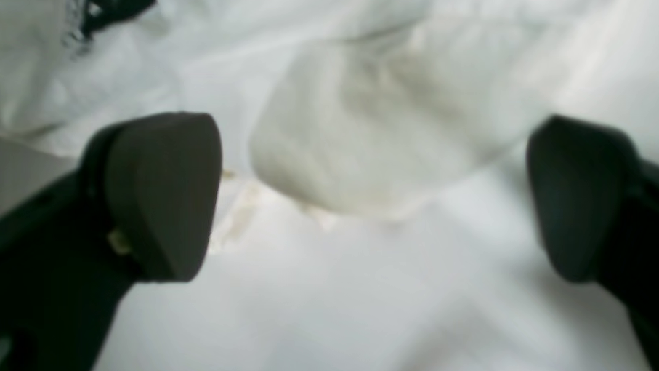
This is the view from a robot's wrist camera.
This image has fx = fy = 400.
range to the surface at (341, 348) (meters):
0.157
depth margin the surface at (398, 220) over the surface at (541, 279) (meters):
0.033
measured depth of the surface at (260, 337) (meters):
0.188
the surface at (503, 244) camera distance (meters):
0.117
